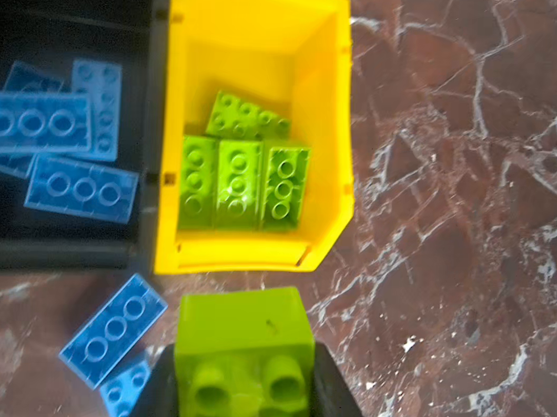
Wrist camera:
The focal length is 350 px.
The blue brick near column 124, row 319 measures 3.2 centimeters across.
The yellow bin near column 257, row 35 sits 27.9 centimeters from the camera.
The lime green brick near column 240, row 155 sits 26.0 centimeters from the camera.
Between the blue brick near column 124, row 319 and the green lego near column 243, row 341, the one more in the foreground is the green lego.
